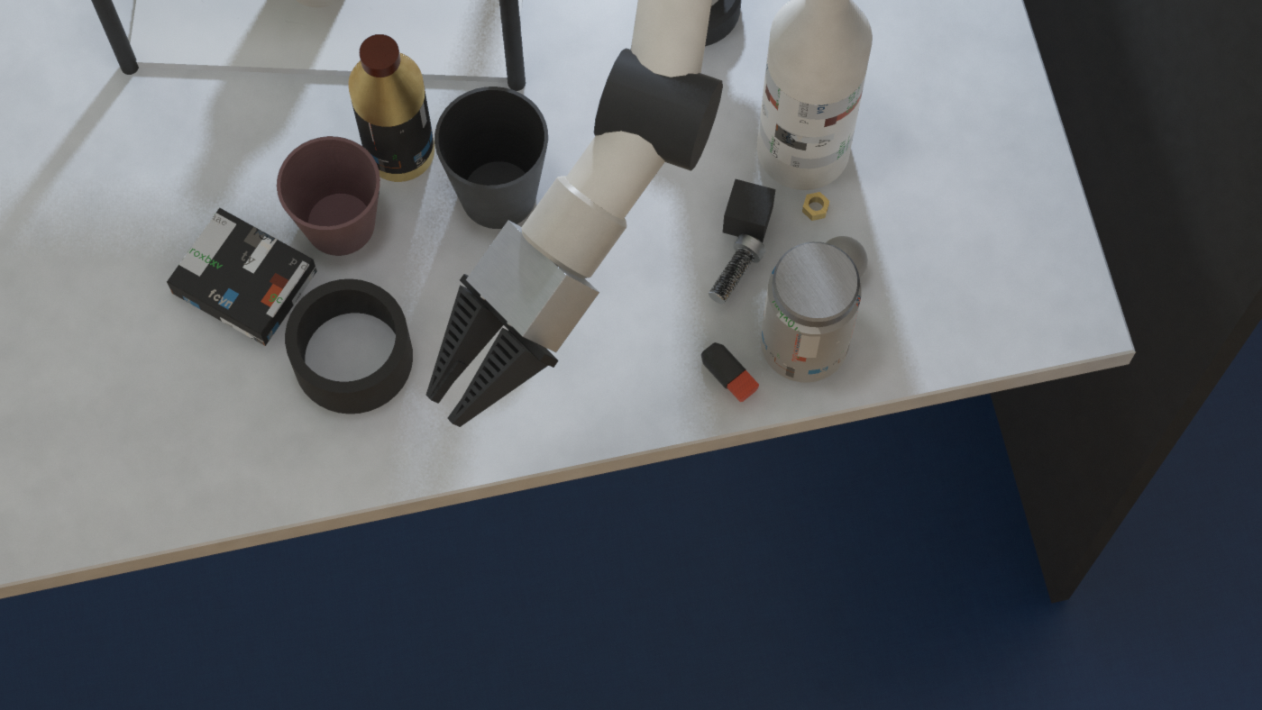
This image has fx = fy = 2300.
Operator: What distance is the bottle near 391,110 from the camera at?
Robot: Around 176 cm
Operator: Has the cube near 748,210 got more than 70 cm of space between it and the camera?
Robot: Yes
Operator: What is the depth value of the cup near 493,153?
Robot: Around 186 cm
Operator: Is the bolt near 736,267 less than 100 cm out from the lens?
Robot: No
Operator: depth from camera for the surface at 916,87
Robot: Around 190 cm
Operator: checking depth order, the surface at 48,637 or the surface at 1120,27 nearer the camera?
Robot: The surface at 1120,27
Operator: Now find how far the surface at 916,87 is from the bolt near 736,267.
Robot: Around 23 cm
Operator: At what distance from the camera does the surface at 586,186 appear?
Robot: Around 146 cm
